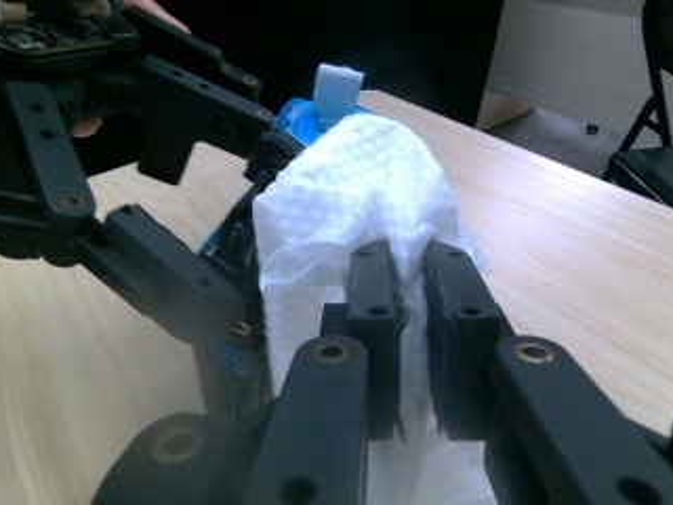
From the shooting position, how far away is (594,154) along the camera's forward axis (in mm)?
1685

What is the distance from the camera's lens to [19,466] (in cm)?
26.0

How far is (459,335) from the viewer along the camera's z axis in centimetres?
6.9

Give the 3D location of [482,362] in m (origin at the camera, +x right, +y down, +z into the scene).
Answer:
(0.023, 0.017, 0.071)

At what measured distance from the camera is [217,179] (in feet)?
1.610

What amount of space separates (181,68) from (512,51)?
172.6 centimetres

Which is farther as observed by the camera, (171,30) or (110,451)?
(110,451)

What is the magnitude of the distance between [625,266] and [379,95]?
16.72 inches

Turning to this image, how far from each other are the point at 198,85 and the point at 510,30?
1729 millimetres

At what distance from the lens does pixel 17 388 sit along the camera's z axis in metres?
0.301

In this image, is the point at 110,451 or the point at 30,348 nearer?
the point at 110,451

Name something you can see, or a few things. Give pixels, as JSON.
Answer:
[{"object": "white textured wipe", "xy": [364, 200]}]

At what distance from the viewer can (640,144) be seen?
113.9 centimetres

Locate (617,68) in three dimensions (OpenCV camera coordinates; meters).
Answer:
(0.883, -0.580, 1.369)

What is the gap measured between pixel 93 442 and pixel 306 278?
23.9 centimetres

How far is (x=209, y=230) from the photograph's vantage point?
42.2 cm

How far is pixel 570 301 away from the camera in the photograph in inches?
12.68

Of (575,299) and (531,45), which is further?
(531,45)
